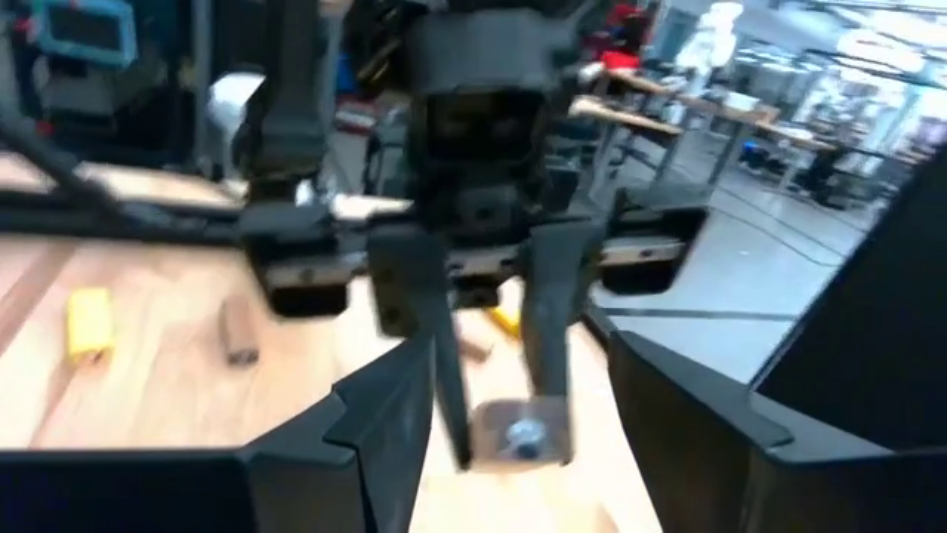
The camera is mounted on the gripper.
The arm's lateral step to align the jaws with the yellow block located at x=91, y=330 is 30.8 cm to the left.
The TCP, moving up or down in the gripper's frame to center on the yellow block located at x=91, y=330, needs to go 11.7 cm down.
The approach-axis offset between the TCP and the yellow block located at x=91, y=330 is 22.8 cm.
